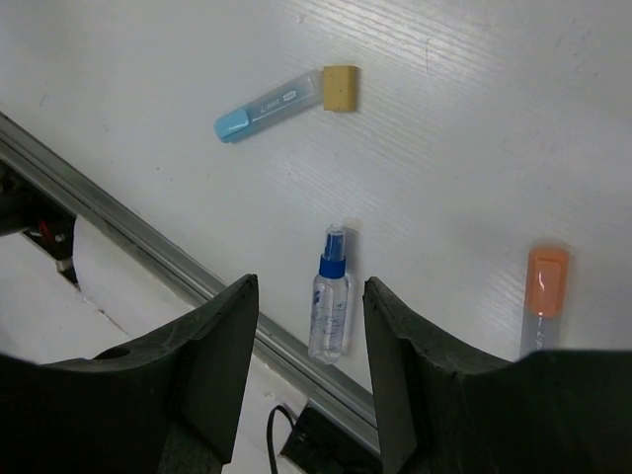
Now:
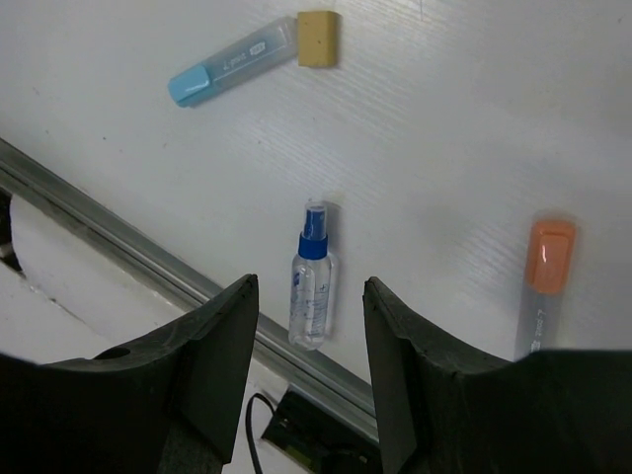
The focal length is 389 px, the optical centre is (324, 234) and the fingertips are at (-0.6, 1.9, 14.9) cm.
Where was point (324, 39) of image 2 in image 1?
[345, 88]
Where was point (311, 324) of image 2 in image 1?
[329, 339]
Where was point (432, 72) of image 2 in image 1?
[437, 116]
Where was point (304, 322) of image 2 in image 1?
[323, 337]
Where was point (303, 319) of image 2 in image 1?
[322, 334]
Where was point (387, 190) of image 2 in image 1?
[400, 217]
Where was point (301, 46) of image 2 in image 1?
[326, 94]
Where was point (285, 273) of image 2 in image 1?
[307, 292]
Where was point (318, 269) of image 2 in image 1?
[336, 287]
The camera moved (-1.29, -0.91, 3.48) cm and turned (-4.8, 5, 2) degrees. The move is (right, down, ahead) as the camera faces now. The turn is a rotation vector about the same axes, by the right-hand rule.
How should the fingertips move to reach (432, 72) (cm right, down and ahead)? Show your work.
Same point in image 1: (437, 116)
Lens distortion: small
Corrected for the turn = (437, 116) rotated by (4.8, -5, -2) degrees = (399, 79)
Disparity in x = 399 - 432 = -33 px
Pixels from centre = 399 - 324 = 75 px
Depth = (focal length * move right - pixels from centre * move ahead) / disparity = (389 * (-1.29) - 75 * 3.48) / (-33) = (-501.81 - 261) / (-33) = -762.81 / (-33) = 23.1 cm
Right of the camera = (x - centre x) * depth / focal length = (432 - 324) * 23.1 / 389 = 6.4 cm
Down from the camera = (y - centre y) * depth / focal length = (72 - 234) * 23.1 / 389 = -9.6 cm
From the fingertips = (right, down, depth) - fingertips = (6.4, -9.6, 23.1) - (-0.6, 1.9, 14.9) = (7.0, -11.5, 8.2) cm
Between the fingers? no
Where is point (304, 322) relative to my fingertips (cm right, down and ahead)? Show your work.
Same point in image 1: (323, 337)
Lens distortion: small
Corrected for the turn = (323, 337) rotated by (4.8, -5, -2) degrees = (292, 304)
Disparity in y = 304 - 322 = -18 px
Pixels from centre = 304 - 234 = 70 px
Depth = (focal length * move down - pixels from centre * move ahead) / disparity = (389 * (-0.91) - 70 * 3.48) / (-18) = (-353.99 - 243.6) / (-18) = -597.59 / (-18) = 33.2 cm
Right of the camera = (x - centre x) * depth / focal length = (304 - 324) * 33.2 / 389 = -1.7 cm
Down from the camera = (y - centre y) * depth / focal length = (322 - 234) * 33.2 / 389 = 7.5 cm
From the fingertips = (right, down, depth) - fingertips = (-1.7, 7.5, 33.2) - (-0.6, 1.9, 14.9) = (-1.1, 5.6, 18.3) cm
Between the fingers? no
